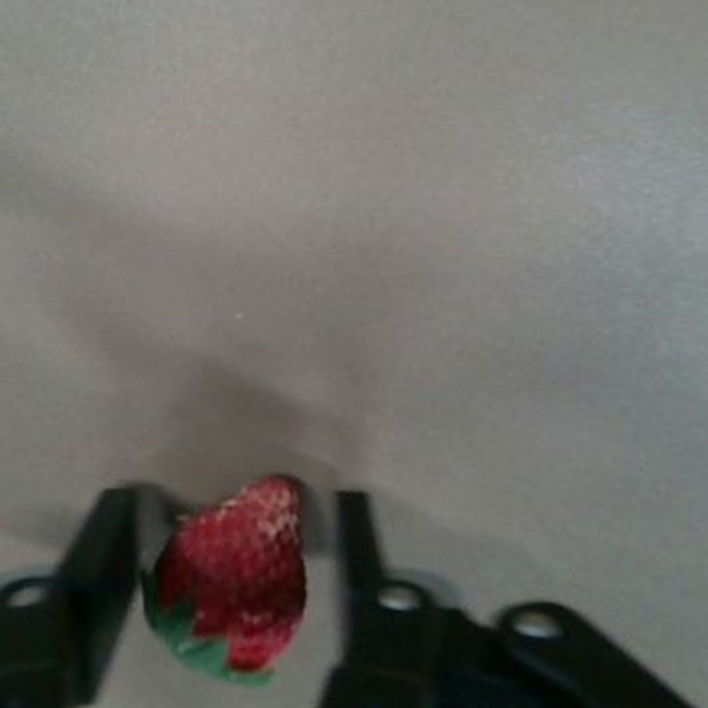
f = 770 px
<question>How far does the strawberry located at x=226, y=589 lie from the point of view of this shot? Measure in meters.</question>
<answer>0.142 m</answer>
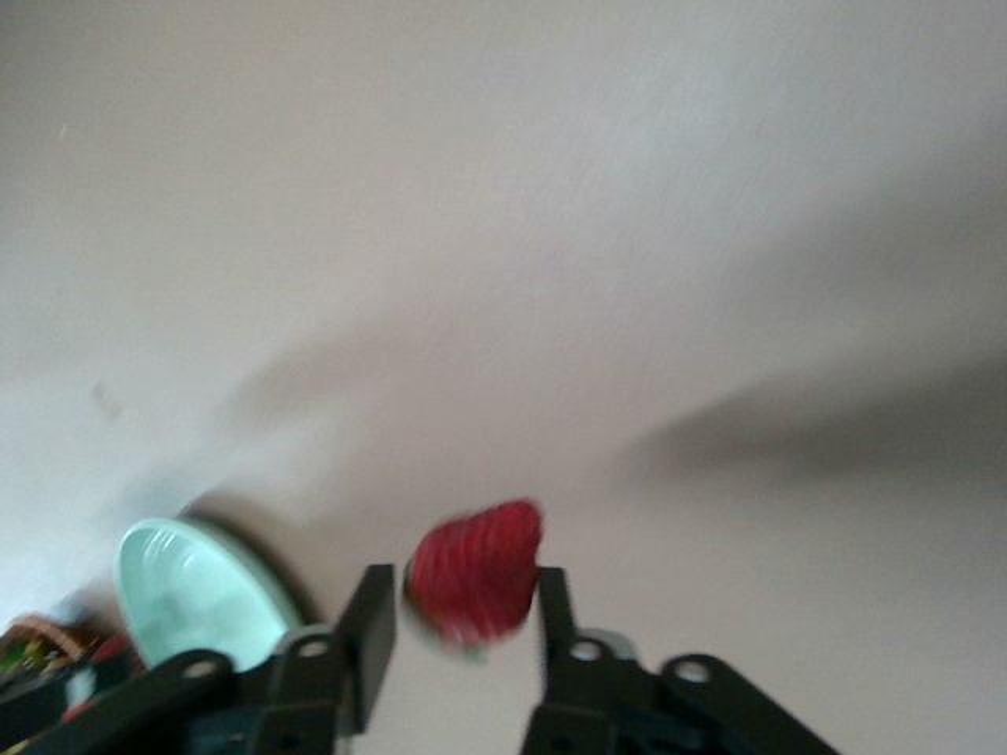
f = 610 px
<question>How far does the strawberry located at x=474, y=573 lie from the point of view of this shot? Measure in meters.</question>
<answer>0.142 m</answer>
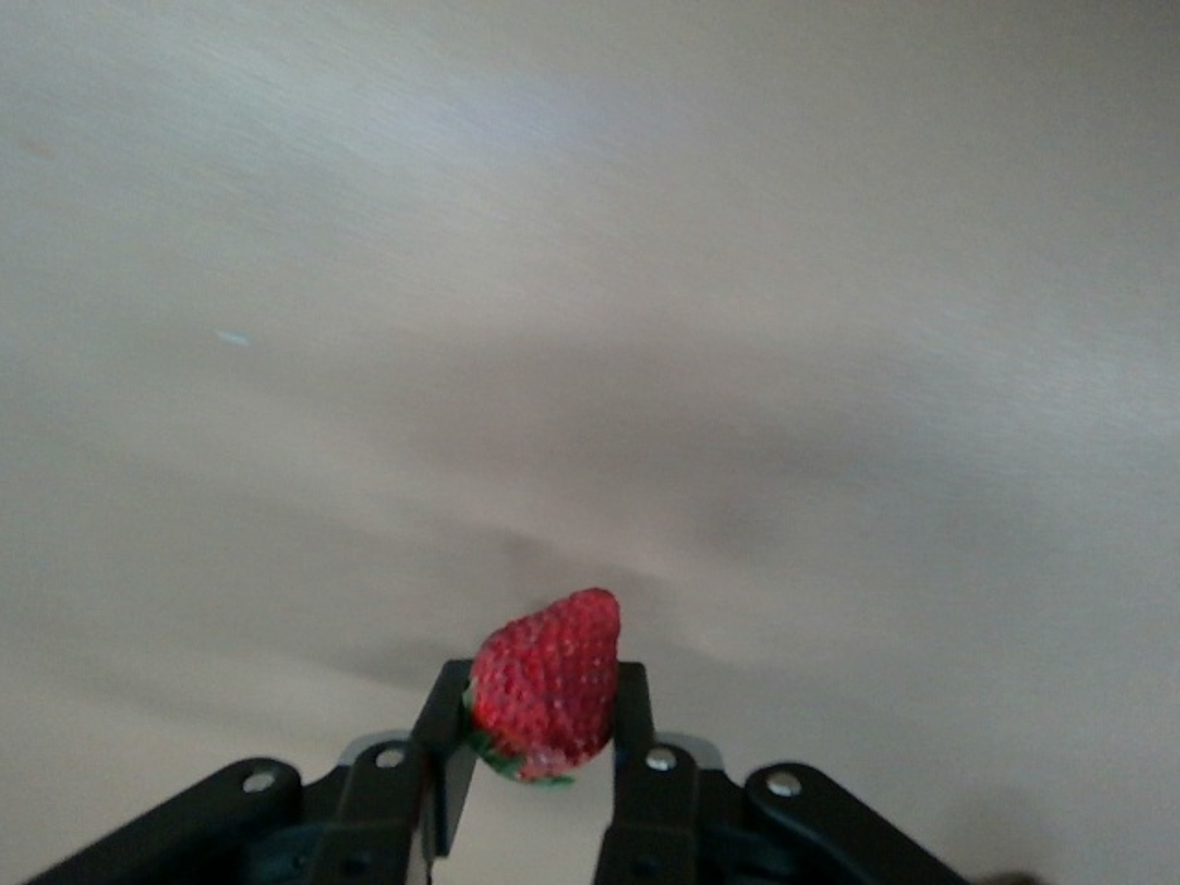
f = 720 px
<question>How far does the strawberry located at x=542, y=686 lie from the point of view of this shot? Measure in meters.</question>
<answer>0.135 m</answer>
